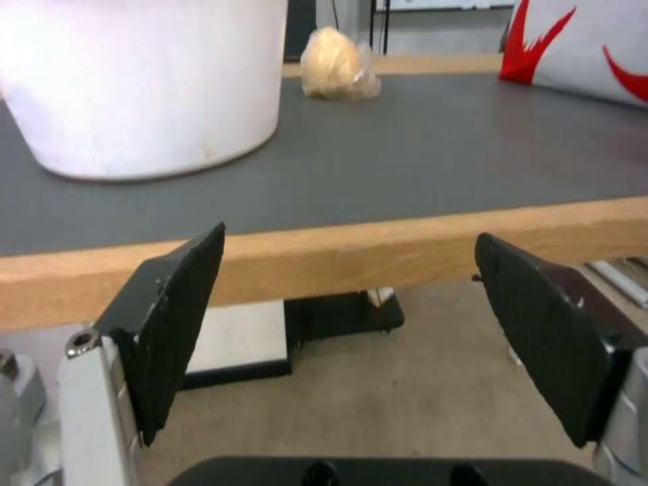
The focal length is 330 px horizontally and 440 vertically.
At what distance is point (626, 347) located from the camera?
2.83 inches

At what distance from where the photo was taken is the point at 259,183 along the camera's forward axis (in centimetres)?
23.4

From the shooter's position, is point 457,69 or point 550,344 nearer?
point 550,344

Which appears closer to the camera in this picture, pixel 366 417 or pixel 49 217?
pixel 49 217

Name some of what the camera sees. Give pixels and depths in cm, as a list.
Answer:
- bowl (149, 82): 19.9 cm

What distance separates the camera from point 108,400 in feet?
0.213

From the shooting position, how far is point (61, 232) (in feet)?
0.615

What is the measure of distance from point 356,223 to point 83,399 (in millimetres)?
153

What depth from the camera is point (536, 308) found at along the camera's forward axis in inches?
3.70

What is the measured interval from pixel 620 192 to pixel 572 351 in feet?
0.696

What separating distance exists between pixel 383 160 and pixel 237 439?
91.9 centimetres

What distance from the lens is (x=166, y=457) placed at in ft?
3.120

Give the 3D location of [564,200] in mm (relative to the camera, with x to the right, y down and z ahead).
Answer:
(162, -23, 219)

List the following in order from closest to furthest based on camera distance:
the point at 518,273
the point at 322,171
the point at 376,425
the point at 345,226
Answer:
the point at 518,273, the point at 345,226, the point at 322,171, the point at 376,425

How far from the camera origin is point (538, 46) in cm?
44.2

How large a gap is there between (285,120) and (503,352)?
46.87 inches

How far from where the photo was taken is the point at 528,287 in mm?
97

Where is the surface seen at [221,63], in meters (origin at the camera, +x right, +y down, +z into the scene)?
(-0.069, -0.091, 0.219)
